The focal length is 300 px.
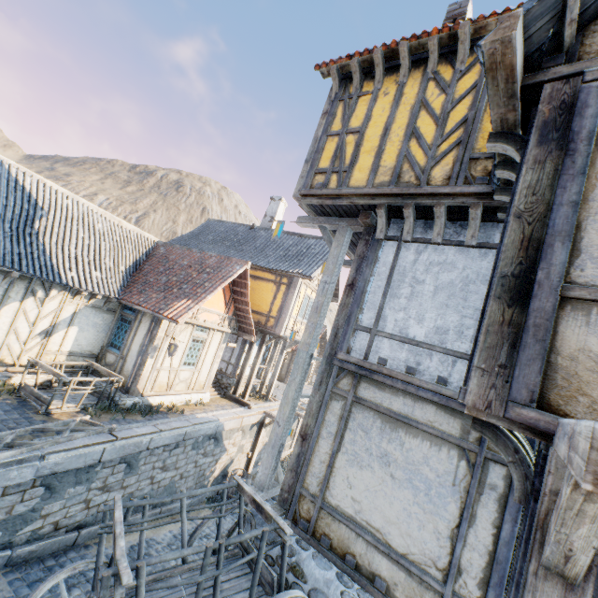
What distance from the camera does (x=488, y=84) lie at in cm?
287

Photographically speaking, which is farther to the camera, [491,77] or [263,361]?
[263,361]

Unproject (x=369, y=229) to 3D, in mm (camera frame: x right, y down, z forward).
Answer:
(1462, -1442, 6195)

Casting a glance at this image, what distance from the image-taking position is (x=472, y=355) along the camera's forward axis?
2.68 meters

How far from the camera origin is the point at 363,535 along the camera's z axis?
450cm

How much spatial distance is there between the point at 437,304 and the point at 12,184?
40.9 feet

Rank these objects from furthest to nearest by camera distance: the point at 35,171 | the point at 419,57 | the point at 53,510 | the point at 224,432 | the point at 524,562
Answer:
the point at 35,171, the point at 224,432, the point at 53,510, the point at 419,57, the point at 524,562

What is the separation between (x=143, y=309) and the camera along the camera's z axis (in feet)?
34.4

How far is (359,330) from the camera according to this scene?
5453 mm

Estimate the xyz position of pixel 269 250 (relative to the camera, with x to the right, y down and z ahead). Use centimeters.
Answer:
(-167, -273, 1694)

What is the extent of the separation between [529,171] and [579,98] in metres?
0.68

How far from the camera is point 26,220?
9195 mm

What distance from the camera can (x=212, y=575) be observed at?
3.14 metres

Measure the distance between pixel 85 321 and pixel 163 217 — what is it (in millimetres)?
75823

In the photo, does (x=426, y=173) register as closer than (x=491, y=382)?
No

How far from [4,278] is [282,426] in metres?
8.78

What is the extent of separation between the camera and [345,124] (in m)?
6.26

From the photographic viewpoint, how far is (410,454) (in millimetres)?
4512

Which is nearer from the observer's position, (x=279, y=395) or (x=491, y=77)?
(x=491, y=77)

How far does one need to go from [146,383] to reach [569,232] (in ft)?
38.4

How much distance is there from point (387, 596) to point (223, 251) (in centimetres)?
1558

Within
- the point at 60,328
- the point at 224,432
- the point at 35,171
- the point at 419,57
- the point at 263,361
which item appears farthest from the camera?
the point at 35,171

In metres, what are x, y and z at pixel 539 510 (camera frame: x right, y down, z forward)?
(1.39, 1.23, 1.73)
